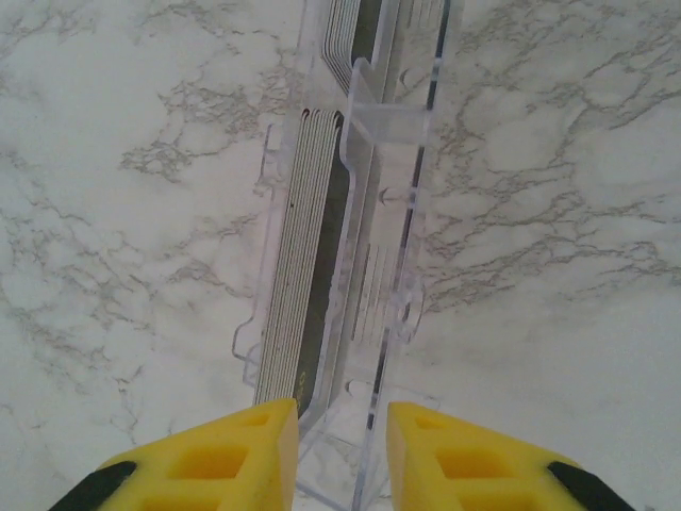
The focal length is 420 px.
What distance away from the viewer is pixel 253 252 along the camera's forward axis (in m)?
0.236

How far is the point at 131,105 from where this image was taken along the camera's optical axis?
0.282 metres

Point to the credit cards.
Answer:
[314,245]

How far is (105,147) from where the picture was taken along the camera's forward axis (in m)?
0.293

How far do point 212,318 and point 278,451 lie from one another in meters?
0.189

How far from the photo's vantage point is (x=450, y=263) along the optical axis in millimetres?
189

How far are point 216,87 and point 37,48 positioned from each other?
196 mm

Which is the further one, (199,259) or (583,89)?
(199,259)

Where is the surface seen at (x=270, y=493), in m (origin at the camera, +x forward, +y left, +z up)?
(0.065, 0.011, -0.036)

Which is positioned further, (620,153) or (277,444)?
(620,153)

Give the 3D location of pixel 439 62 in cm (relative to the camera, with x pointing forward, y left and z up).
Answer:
(19.2, -4.6, 9.1)

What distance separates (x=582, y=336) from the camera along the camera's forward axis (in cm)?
16.6

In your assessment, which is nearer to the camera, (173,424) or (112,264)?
(173,424)

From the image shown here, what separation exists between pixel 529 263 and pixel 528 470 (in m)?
0.128

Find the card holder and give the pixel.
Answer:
(388,118)

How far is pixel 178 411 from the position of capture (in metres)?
0.258

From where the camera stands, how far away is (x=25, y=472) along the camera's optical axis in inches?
12.84

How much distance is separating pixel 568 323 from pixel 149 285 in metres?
0.240

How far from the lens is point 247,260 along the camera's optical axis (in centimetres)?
23.7
